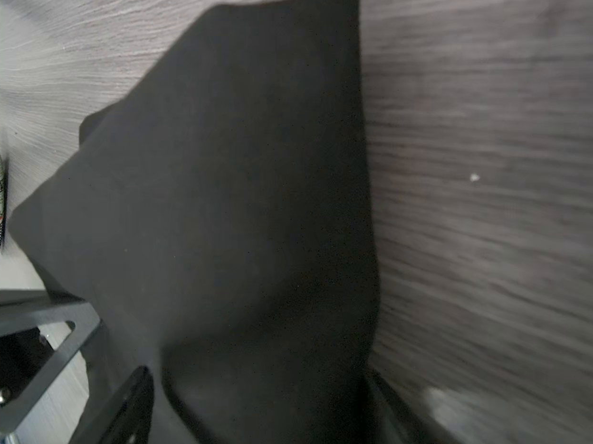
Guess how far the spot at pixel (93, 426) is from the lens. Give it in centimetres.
Depth: 6.8 cm.

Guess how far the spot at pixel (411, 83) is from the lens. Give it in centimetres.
Depth: 8.8 cm.

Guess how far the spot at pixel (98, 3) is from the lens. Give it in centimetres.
Depth: 19.5 cm.

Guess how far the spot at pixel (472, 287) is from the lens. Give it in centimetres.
Depth: 8.5 cm.

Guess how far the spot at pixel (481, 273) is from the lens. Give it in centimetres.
Depth: 8.4 cm.

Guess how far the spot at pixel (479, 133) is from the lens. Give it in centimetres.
Depth: 8.1 cm.

